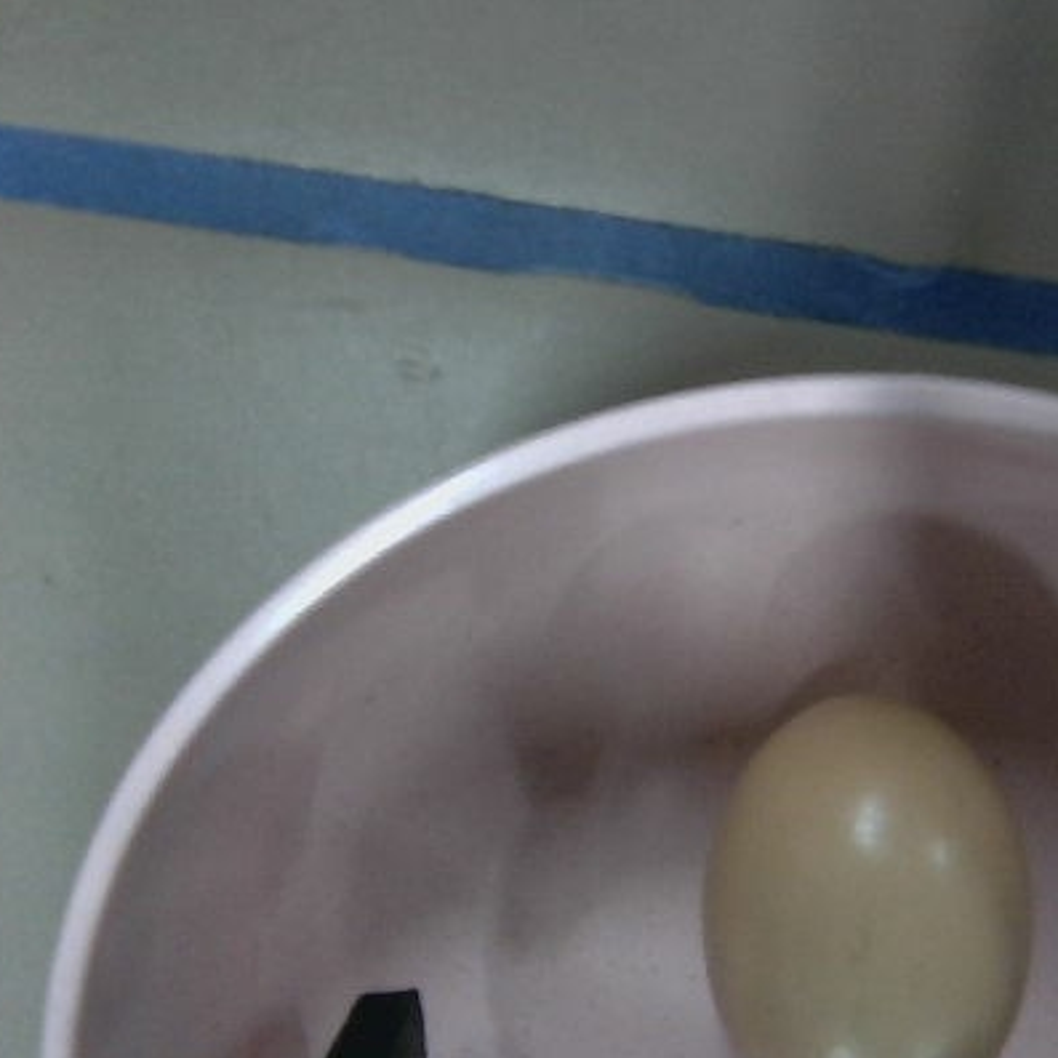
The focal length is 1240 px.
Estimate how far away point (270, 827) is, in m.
0.14
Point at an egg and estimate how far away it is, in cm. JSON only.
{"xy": [870, 923], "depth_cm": 14.6}
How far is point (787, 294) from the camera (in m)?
0.17
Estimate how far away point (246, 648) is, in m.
0.11
